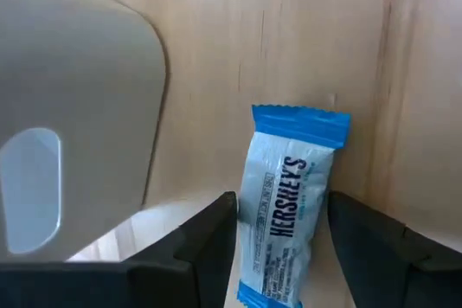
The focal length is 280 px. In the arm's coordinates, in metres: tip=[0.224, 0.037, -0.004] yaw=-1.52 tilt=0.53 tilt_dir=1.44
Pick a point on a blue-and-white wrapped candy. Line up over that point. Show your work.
Blue-and-white wrapped candy: pixel (284, 212)
Spot straight below the gripper: (284, 203)
Error right in the image ≈ 0.004 m
Error up in the image ≈ 0.001 m
Image right, in the arm's axes = (cos(yaw), sin(yaw)) = (cos(-1.52), sin(-1.52)) = (0.051, -0.999)
Image up, in the arm's axes = (-sin(yaw), cos(yaw)) = (0.999, 0.051)
Move = error right × image right + error up × image up = 0.004 × (0.051, -0.999) + 0.001 × (0.999, 0.051) = (0.001, -0.004) m
Target = tip + move = (0.224, 0.037) + (0.001, -0.004) = (0.225, 0.033) m
Length of the move = √(0.001² + (-0.004)²) = 0.004 m
Lined up already (within 0.02 m)? 0.004 < 0.02, so yes
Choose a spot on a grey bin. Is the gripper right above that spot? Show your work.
Grey bin: pixel (66, 118)
Spot straight below the gripper: (284, 203)
Error right in the image ≈ -0.065 m
Error up in the image ≈ 0.033 m
Image right, in the arm's axes = (cos(yaw), sin(yaw)) = (cos(-1.52), sin(-1.52)) = (0.051, -0.999)
Image up, in the arm's axes = (-sin(yaw), cos(yaw)) = (0.999, 0.051)
Move = error right × image right + error up × image up = -0.065 × (0.051, -0.999) + 0.033 × (0.999, 0.051) = (0.030, 0.067) m
Target = tip + move = (0.224, 0.037) + (0.030, 0.067) = (0.254, 0.104) m
Length of the move = √(0.030² + 0.067²) = 0.073 m
Lined up (within 0.02 m)? 0.073 ≥ 0.02, so no
